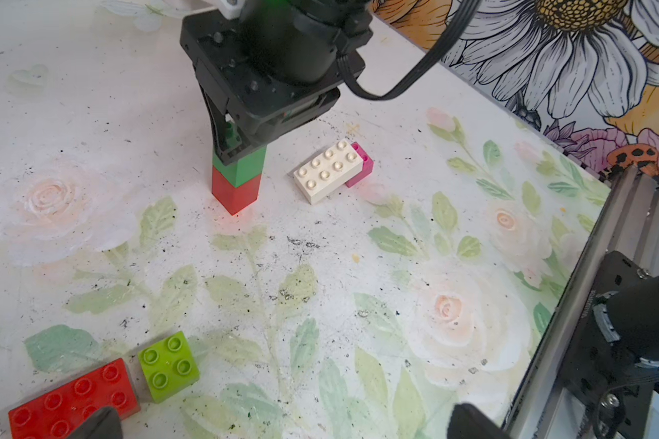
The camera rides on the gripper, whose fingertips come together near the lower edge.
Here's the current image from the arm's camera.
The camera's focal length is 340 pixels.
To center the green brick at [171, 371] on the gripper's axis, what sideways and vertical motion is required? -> It's 0.077 metres to the left and 0.085 metres down.
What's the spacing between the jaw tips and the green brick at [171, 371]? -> Around 0.150 metres to the green brick at [171, 371].
